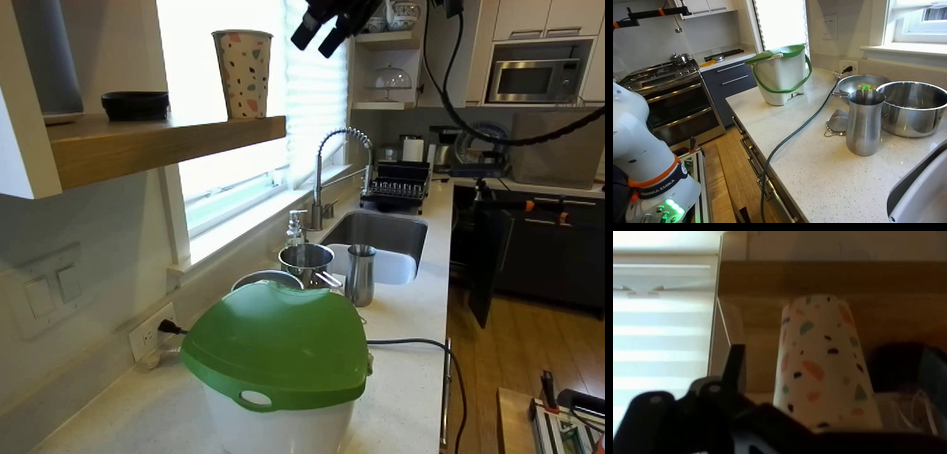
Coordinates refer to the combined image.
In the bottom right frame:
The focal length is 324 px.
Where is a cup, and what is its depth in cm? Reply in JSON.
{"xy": [822, 364], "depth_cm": 22.8}
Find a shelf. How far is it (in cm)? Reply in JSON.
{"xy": [884, 277], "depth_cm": 27.8}
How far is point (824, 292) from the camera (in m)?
0.272
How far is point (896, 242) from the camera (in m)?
0.724
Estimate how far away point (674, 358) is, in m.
0.664
